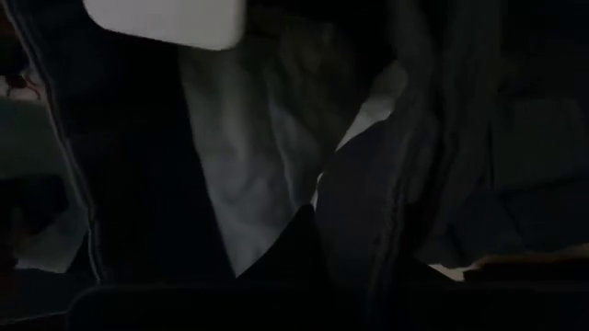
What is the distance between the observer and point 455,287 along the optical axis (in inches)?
1.42

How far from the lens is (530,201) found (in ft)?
0.478

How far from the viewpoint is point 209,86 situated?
121mm

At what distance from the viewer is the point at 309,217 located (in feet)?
0.303

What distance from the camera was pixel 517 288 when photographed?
3.4cm
